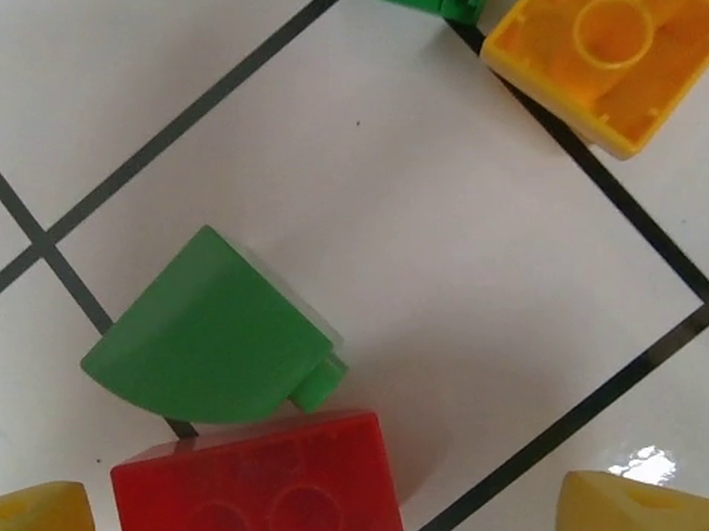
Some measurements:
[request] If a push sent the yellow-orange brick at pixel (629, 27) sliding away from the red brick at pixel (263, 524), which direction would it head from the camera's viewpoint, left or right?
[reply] right
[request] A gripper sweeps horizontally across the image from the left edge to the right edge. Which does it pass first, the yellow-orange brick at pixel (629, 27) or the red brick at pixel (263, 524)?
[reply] the red brick
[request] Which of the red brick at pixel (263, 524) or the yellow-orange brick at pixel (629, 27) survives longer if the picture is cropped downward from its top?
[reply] the red brick
